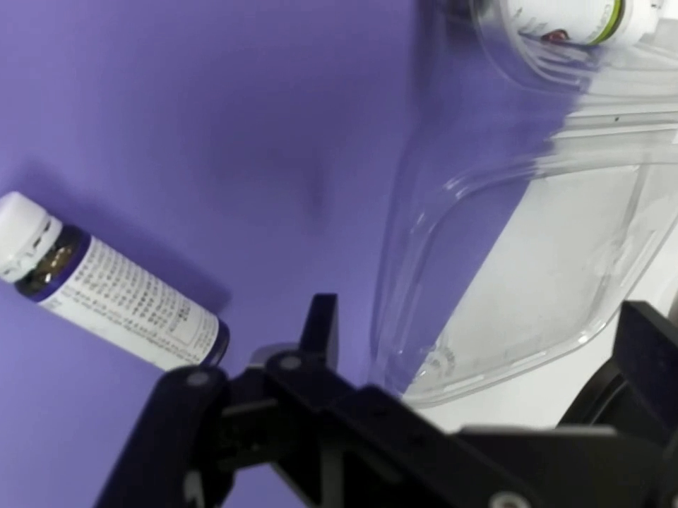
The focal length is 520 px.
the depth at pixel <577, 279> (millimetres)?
Approx. 302 mm.
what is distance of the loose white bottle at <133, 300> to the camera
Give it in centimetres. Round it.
Approx. 16 cm.
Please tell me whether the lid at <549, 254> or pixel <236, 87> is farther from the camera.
The lid at <549, 254>.
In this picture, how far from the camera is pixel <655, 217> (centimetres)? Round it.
Approx. 32 cm.
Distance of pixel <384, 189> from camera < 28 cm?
Yep.
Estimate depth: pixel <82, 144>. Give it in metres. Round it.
Approx. 0.16 m.
